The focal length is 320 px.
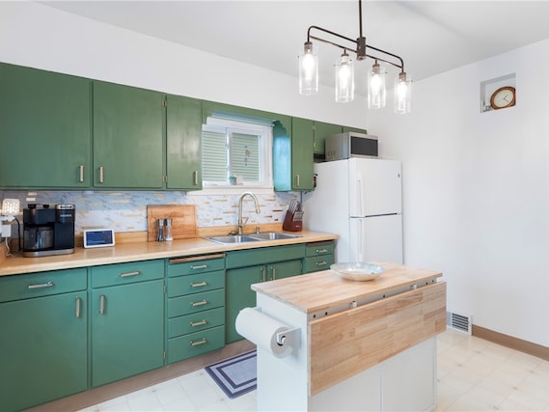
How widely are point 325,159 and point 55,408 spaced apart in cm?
321

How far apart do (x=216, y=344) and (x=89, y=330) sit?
0.93 m

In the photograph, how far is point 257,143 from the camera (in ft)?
11.8

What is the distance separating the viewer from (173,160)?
2.65m

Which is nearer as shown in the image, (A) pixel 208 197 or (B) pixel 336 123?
(A) pixel 208 197

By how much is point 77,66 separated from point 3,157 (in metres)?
0.86

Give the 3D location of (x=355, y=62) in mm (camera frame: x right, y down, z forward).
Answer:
(788, -1398, 3099)

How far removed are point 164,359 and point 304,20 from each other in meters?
2.71

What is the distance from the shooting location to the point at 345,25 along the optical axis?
2.47m

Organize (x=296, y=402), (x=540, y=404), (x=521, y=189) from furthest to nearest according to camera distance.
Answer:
1. (x=521, y=189)
2. (x=540, y=404)
3. (x=296, y=402)

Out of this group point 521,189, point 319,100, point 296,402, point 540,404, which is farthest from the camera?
point 319,100

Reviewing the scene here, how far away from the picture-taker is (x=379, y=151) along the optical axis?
4.04m

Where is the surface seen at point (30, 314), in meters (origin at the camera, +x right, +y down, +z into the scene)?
(-1.41, 0.62, 1.81)

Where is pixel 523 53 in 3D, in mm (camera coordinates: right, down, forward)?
(2182, -1337, 2814)

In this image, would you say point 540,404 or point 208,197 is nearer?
point 540,404

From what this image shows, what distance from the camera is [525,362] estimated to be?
263 cm

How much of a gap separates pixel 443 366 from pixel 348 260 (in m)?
1.16

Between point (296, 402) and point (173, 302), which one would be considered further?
point (173, 302)

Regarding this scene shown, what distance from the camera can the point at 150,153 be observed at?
2.53m

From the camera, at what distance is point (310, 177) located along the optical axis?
355 centimetres

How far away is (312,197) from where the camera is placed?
372 cm

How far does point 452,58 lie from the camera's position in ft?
10.0

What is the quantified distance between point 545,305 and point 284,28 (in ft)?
10.3
